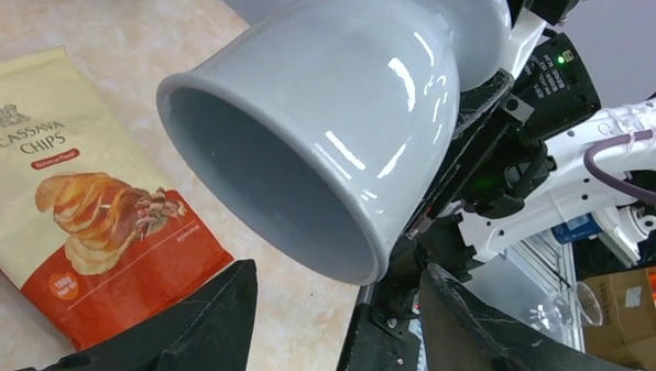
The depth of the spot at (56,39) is 54.2 centimetres.
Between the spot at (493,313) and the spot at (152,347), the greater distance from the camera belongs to the spot at (493,313).
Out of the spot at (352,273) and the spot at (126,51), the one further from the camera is the spot at (126,51).
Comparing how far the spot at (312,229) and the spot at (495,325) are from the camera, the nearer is the spot at (495,325).
